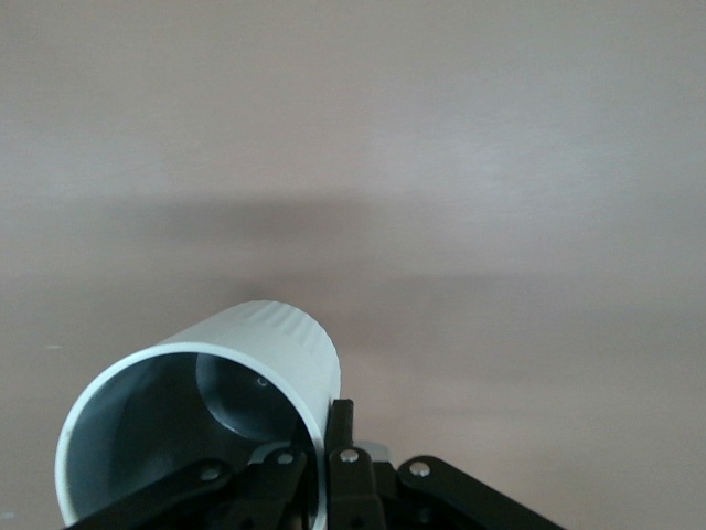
Input: Of the cup located at column 255, row 353 and the spot at column 551, row 195, is the latter farther from the camera? Yes or no?
Output: Yes
Input: From where this photo was taken, how far away is the spot at column 611, row 426? Reply in plain English.
Output: The spot at column 611, row 426 lies at roughly 32 cm from the camera.
Input: Could you figure out which of the spot at column 472, row 438 and the spot at column 302, row 411 is farther away? Reply in plain English.
Output: Looking at the spot at column 472, row 438 and the spot at column 302, row 411, the one further back is the spot at column 472, row 438.
Input: Tell me how far into the scene the spot at column 135, row 83 sits, measured from the camera. Reply in plain English.
Output: The spot at column 135, row 83 has a depth from the camera of 31 cm.
Input: Need depth of the spot at column 353, row 27 from the camera. Reply in plain English.
Output: The spot at column 353, row 27 appears at a camera distance of 29 cm.
Input: How far off is the spot at column 580, row 151 from whoever took this picture? Reply in plain English.
Output: From where the picture was taken, the spot at column 580, row 151 is about 29 cm away.
Input: Compute the norm of the vector from the spot at column 611, row 426 to the cup located at column 255, row 353. Reply in plain English.
Output: From the spot at column 611, row 426 to the cup located at column 255, row 353 it is 30 cm.
Input: how far is it the spot at column 551, row 195 to the spot at column 472, row 438
Reply in plain English.
Output: A straight line from the spot at column 551, row 195 to the spot at column 472, row 438 would be 19 cm long.
